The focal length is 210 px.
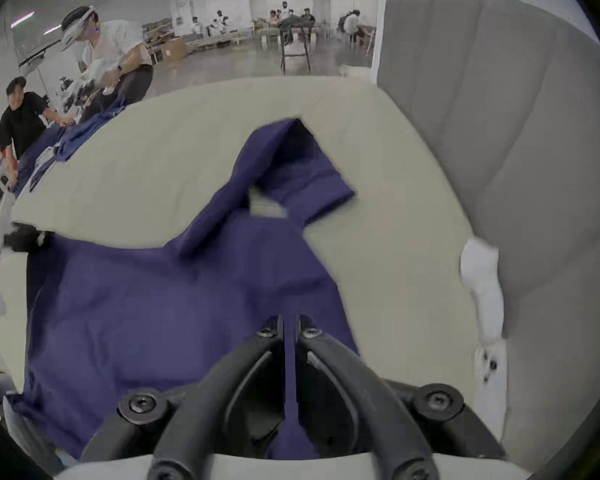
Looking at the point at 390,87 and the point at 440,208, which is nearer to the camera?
the point at 440,208

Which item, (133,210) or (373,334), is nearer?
(373,334)

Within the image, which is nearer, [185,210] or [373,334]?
[373,334]

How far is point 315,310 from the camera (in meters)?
0.205

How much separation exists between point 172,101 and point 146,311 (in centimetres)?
72.7

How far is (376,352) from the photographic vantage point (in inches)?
7.33

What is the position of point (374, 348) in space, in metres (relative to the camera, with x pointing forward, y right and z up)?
(0.188, 0.079, -0.114)

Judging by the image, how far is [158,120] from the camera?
45.0 centimetres

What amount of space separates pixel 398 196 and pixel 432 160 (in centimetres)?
16.5

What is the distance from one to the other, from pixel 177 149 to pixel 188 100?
34.6 cm

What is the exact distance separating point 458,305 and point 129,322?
0.412 meters

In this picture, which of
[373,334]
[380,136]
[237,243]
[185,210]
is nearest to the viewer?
[373,334]

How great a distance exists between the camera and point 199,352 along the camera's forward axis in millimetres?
186

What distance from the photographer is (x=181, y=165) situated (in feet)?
1.070

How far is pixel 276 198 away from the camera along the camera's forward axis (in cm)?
27.7

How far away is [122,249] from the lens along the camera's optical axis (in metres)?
0.233

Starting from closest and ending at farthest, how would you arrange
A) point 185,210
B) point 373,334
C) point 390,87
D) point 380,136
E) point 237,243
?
point 373,334 < point 237,243 < point 185,210 < point 380,136 < point 390,87

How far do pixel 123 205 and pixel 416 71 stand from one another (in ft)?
2.302

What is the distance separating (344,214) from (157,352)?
288mm

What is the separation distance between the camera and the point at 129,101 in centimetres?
67.8

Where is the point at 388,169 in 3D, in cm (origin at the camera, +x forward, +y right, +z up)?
(32.4, 15.5, 11.9)

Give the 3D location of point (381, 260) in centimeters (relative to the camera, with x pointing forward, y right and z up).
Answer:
(23.9, 10.0, -2.6)

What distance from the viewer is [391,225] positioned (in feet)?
0.868
